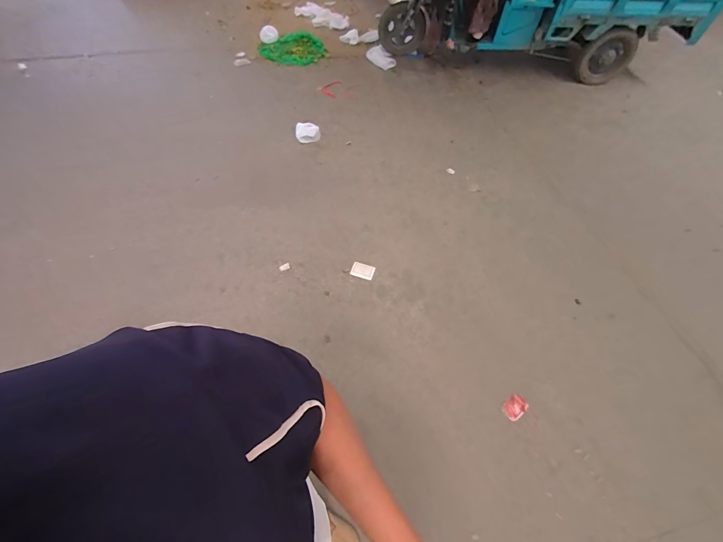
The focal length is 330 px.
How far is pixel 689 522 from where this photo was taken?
1152 millimetres

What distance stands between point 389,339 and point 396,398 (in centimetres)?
26.2

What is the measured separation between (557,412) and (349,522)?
0.921 meters

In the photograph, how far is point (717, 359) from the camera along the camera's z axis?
1.518 m

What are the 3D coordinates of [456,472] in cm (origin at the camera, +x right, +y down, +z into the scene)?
(34.5, 73.2, 118.8)

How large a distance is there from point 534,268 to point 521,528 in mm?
1189

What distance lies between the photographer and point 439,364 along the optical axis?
140.5cm

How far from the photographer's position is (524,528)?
3.647ft

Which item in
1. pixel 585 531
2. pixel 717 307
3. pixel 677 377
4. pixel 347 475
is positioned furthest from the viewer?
pixel 717 307

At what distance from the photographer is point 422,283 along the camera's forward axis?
5.501 feet

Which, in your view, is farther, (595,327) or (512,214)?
(512,214)

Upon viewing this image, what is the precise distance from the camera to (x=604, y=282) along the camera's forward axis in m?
1.758

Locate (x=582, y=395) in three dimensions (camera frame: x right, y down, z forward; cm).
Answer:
(94.5, 53.6, 140.5)

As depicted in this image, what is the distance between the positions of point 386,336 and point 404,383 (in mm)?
225

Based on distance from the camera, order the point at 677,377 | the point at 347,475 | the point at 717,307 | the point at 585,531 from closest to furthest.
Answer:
the point at 347,475, the point at 585,531, the point at 677,377, the point at 717,307

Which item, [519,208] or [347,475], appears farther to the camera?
[519,208]

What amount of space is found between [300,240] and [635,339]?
1.738 meters

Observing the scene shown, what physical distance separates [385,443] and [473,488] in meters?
0.337

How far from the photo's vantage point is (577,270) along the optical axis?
1805 millimetres

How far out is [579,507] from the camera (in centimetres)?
114.7

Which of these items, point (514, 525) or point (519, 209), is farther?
point (519, 209)

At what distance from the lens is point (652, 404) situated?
1.408 meters

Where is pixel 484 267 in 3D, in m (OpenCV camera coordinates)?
(0.667, -0.021, 1.777)
